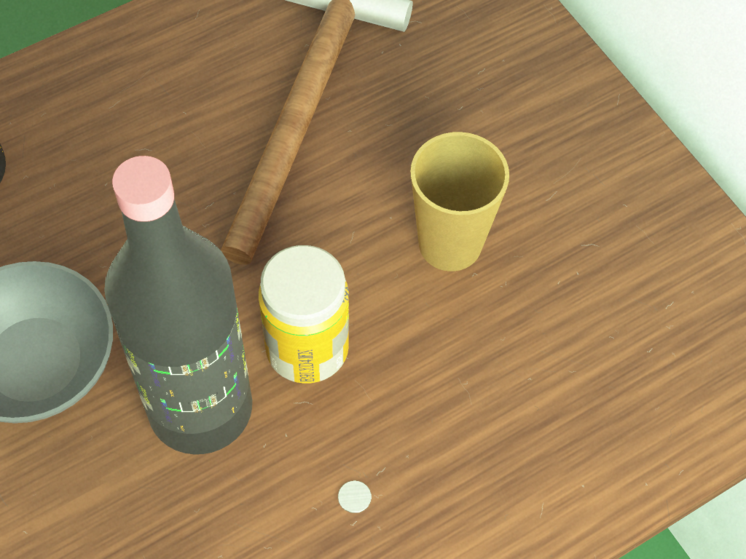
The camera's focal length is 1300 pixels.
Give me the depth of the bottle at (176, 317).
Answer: ~751 mm
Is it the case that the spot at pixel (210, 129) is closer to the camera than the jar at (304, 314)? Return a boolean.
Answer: false
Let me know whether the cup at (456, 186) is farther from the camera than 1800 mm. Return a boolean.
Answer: false
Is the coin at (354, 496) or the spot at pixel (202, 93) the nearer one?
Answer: the coin at (354, 496)
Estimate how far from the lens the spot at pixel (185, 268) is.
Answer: ~736 mm
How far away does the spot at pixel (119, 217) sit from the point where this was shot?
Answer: ~1016 mm
